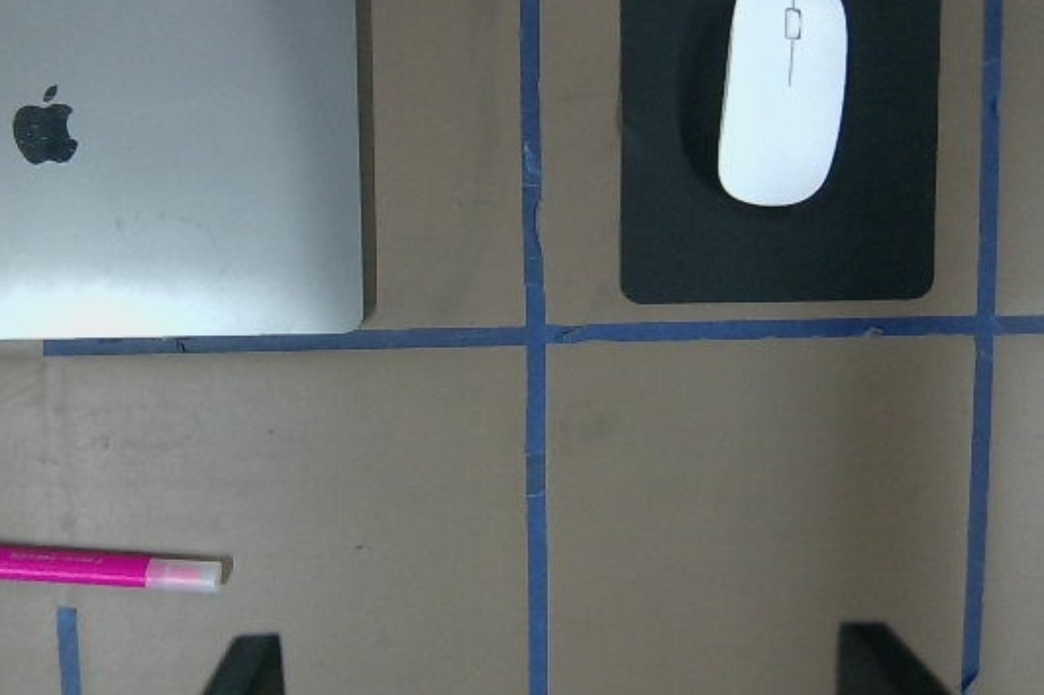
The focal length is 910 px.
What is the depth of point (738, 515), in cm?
48.8
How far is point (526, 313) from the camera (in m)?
0.472
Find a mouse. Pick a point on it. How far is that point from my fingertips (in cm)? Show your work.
Where the fingertips would meet: at (553, 648), depth: about 16.0 cm
Mouse: at (789, 36), depth: about 44.0 cm
Forward = object depth - fingertip depth = 44.0 - 16.0 = 28.0 cm
Right of the fingertips: about 13.4 cm
Down from the fingertips: about -19.4 cm
Distance = sqrt(forward^2 + right^2 + down^2) = sqrt(28.0^2 + 13.4^2 + (-19.4)^2) = 36.6 cm
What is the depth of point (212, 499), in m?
0.475
